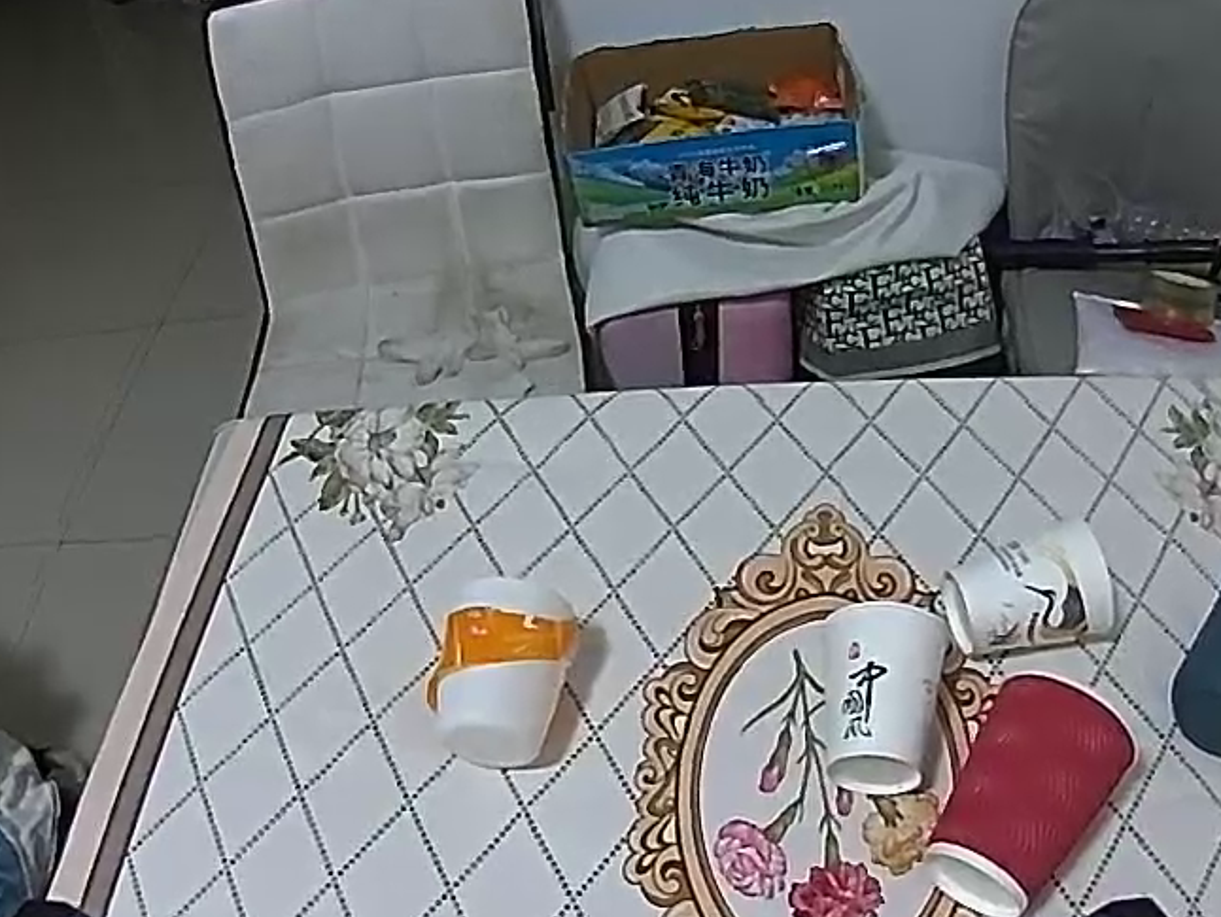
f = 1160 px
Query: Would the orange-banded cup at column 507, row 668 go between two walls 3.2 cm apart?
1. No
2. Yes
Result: 1.
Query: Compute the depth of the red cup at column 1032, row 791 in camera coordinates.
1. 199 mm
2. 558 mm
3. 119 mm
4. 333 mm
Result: 2.
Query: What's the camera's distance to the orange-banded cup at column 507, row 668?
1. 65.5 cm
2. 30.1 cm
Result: 1.
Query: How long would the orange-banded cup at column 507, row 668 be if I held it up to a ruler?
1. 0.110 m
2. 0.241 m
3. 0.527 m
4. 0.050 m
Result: 1.
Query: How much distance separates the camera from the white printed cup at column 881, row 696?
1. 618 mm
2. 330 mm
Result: 1.
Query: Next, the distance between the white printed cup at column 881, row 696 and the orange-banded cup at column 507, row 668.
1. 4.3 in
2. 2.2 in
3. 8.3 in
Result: 3.
